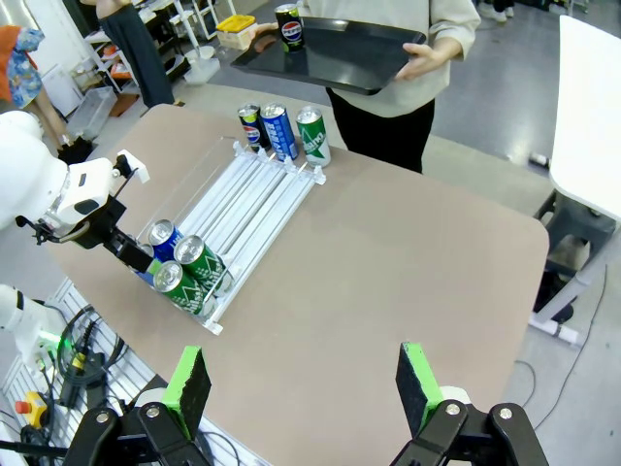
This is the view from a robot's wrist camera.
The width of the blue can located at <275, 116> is 5.0 centimeters.
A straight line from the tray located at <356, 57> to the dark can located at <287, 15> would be 15.8 centimeters long.
